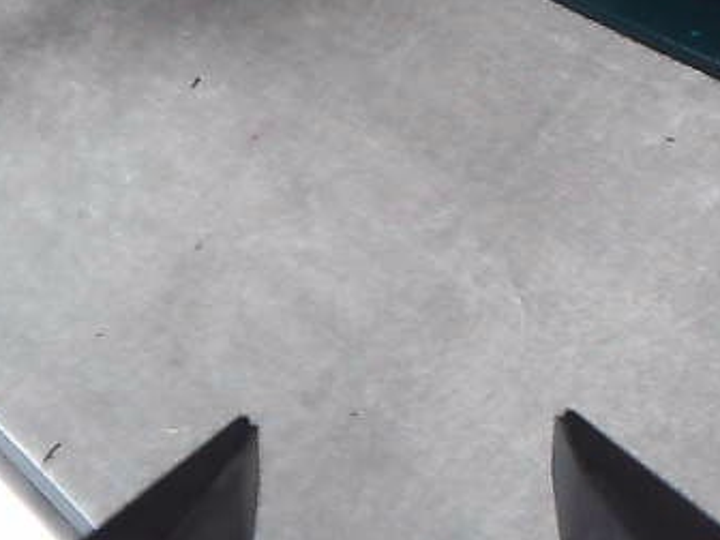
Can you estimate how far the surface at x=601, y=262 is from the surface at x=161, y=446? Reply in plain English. roughly 16.7 centimeters
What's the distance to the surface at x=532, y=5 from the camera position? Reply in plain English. Roughly 36.6 centimeters.
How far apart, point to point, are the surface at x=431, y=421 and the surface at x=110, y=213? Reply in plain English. They're about 16.5 centimeters apart.
